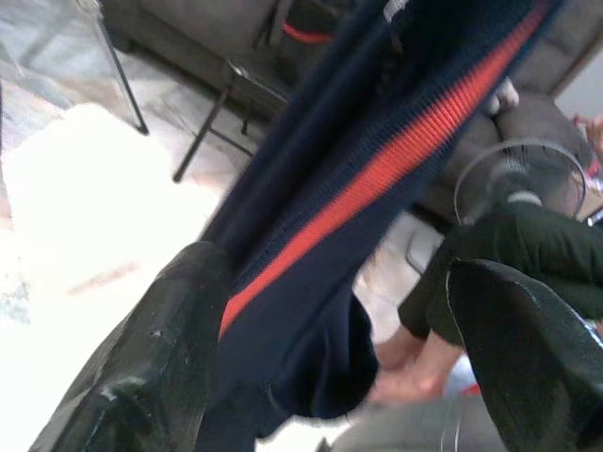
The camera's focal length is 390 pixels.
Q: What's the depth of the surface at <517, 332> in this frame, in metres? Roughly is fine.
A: About 0.07 m
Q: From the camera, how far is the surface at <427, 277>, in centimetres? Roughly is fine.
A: About 82 cm
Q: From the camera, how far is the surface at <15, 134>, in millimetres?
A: About 1009 mm
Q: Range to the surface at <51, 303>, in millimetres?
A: About 776 mm
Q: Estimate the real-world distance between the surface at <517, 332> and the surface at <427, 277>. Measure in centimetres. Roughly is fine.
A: About 79 cm
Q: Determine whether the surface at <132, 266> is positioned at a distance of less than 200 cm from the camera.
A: Yes
